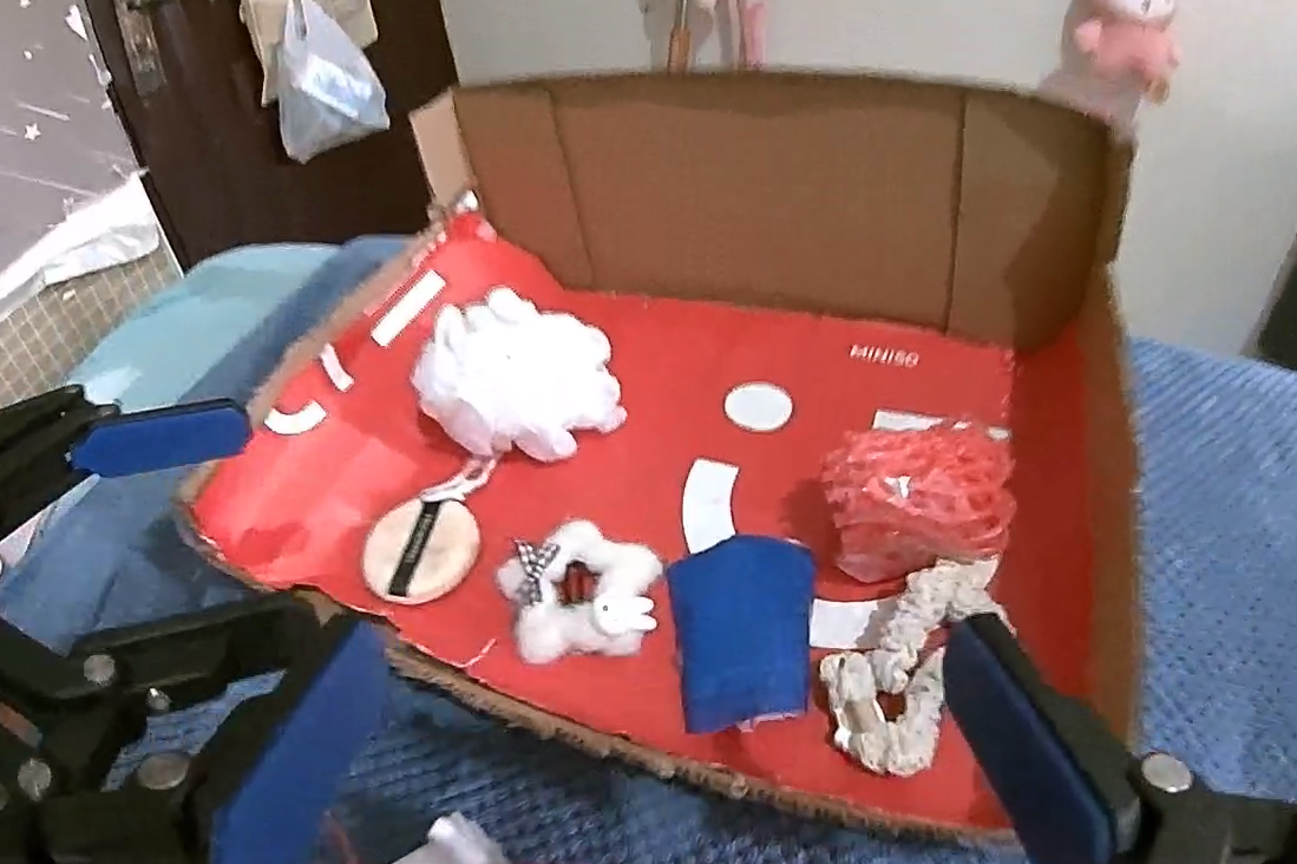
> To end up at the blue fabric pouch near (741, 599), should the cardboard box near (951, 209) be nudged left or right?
Left
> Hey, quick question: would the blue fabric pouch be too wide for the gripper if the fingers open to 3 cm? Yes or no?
Yes
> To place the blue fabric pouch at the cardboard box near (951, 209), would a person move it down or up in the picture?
Up
